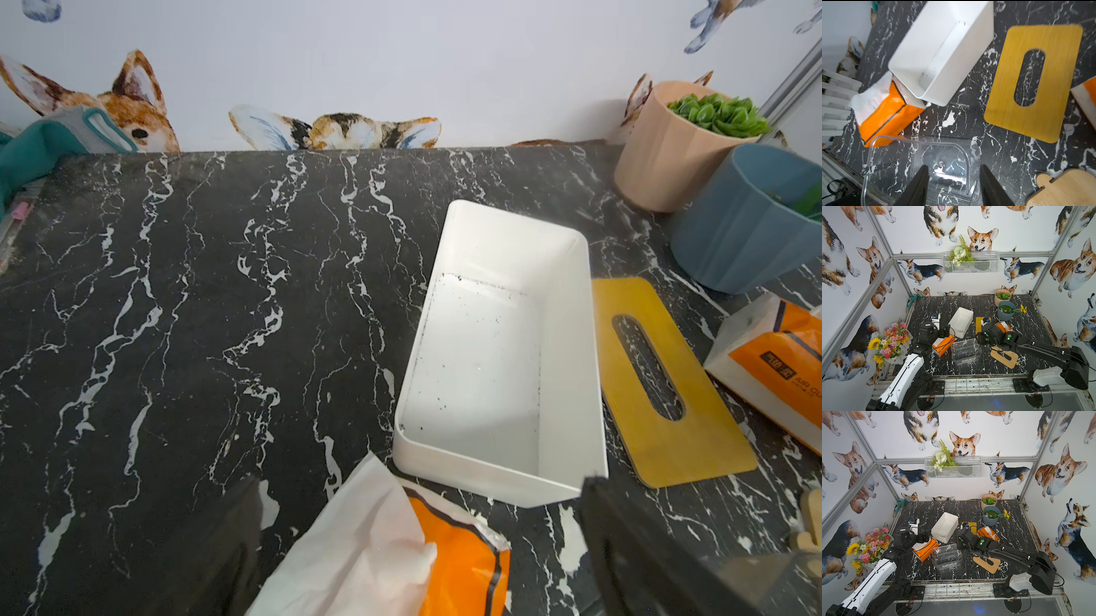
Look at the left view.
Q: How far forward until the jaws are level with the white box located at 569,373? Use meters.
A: 0.157 m
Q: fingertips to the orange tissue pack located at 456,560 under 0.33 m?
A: yep
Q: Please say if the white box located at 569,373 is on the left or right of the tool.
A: right
